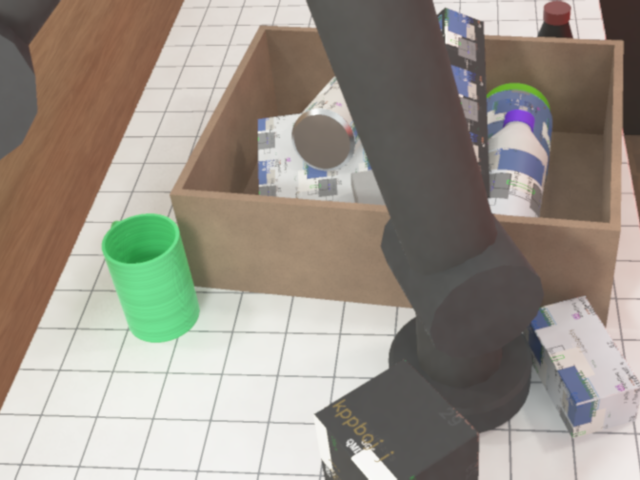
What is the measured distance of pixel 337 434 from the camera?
558 millimetres

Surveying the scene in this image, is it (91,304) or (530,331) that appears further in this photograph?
(91,304)

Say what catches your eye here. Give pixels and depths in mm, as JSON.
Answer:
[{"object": "box", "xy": [582, 368], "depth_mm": 780}, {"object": "can", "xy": [326, 131], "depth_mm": 938}, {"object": "mug", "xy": [154, 283], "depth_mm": 861}]

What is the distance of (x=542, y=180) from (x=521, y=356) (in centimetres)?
17.8

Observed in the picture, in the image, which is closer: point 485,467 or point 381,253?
point 485,467

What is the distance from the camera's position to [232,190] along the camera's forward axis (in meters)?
1.025

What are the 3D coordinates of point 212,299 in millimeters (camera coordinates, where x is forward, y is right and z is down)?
(947, -105, 58)

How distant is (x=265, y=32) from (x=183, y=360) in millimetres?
401

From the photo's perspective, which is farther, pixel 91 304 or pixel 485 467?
pixel 91 304

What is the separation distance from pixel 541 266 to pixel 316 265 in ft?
0.682

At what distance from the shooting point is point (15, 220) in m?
1.097

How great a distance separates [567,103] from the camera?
3.465ft

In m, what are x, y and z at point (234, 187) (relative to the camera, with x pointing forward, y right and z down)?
(1.030, -0.091, -0.056)

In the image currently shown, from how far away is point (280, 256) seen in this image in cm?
90.4

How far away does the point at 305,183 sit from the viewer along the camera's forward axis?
0.963 metres

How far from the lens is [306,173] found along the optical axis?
3.173 feet

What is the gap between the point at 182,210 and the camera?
2.931 feet

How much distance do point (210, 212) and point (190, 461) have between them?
224 millimetres
